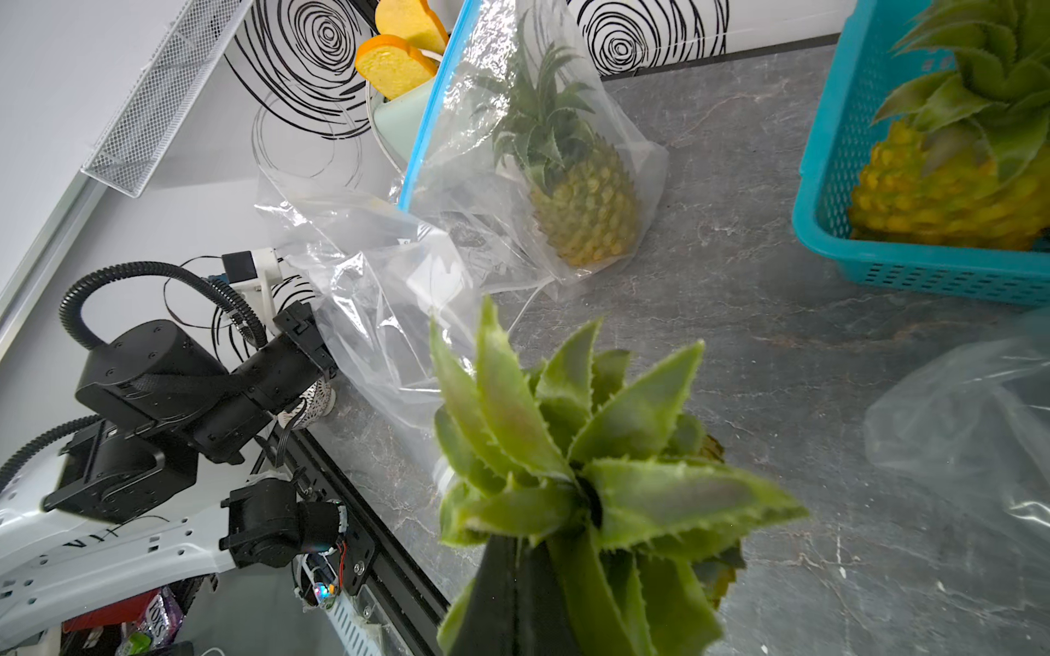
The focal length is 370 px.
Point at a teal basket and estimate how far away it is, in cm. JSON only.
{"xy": [847, 119], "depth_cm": 28.1}
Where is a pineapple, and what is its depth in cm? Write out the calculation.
Pixel: (581, 194)
Opposite edges: (514, 53), (602, 260)
Size in pixels = √((602 − 514)² + (260 − 53)²) = 225 px
Physical size ≈ 21.3 cm
Depth = focal length × physical size ÷ size in pixels = 370 × 21.3 ÷ 225 = 35.0 cm
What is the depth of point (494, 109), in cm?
28.6
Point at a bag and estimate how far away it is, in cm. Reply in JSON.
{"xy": [534, 160], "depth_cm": 31.8}
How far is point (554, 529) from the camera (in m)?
0.075
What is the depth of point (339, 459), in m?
0.615
